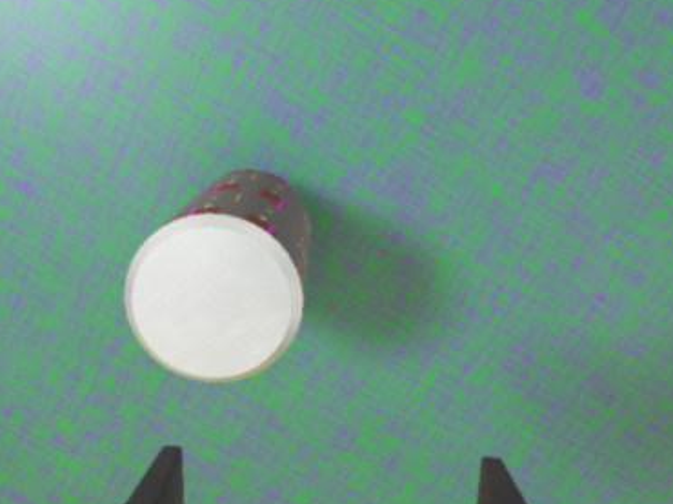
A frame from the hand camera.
- left shift needed to align gripper with the can at [222, 279]?
- Yes.
- The can at [222, 279]: how far in front of the fingers, along the direction the hand points, in mm?
- About 100 mm.
- The can at [222, 279] relative to the end effector axis, up/down, as seen from the wrist camera, in mm?
- Up: 12 mm.
